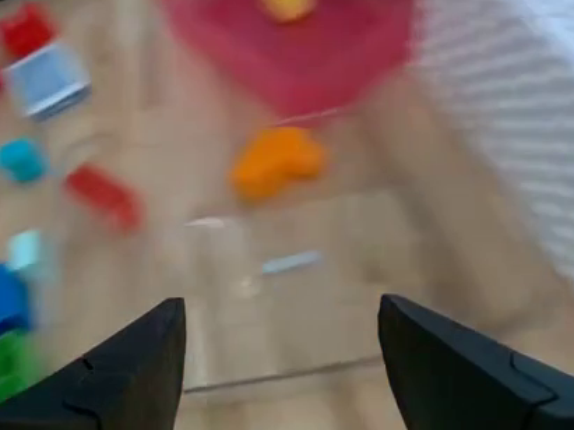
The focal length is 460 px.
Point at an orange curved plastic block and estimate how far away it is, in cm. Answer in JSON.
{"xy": [284, 157], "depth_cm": 36.1}
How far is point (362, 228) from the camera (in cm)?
35.2
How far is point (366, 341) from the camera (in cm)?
30.8
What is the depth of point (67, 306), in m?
0.357
